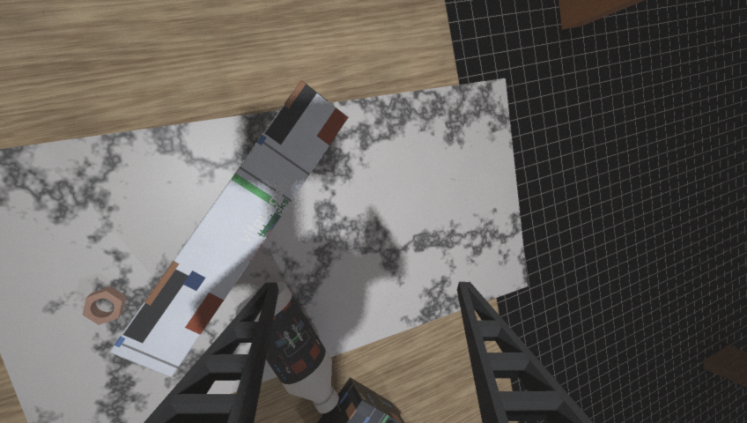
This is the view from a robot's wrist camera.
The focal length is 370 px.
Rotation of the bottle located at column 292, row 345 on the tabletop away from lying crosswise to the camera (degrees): 62
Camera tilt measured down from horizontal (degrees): 69
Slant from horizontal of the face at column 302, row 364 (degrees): 6
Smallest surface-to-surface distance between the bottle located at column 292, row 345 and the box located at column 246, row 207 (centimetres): 4.0
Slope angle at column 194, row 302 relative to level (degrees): 0
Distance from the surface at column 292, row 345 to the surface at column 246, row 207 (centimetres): 20.2
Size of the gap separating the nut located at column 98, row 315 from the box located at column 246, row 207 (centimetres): 3.3
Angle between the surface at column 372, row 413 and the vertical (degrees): 89
